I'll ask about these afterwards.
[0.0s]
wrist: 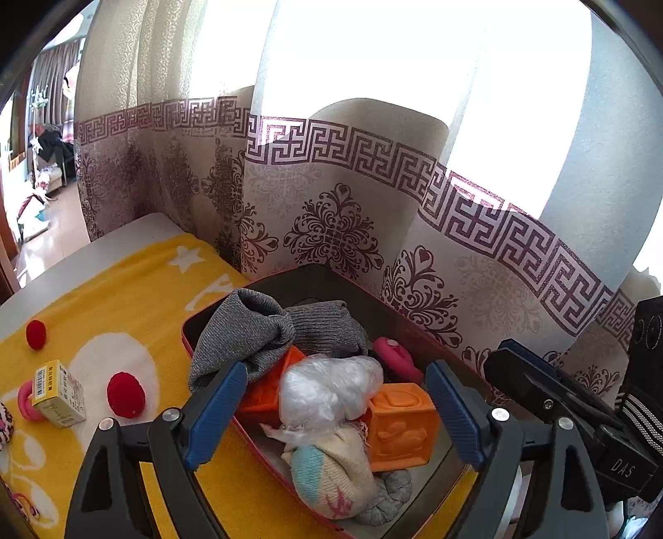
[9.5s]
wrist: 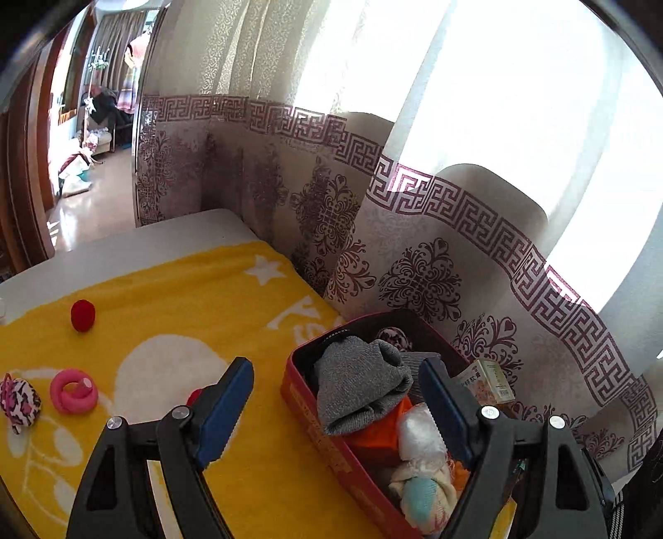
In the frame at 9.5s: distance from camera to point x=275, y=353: 276 mm
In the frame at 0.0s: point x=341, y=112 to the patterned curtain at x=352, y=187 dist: 88 mm
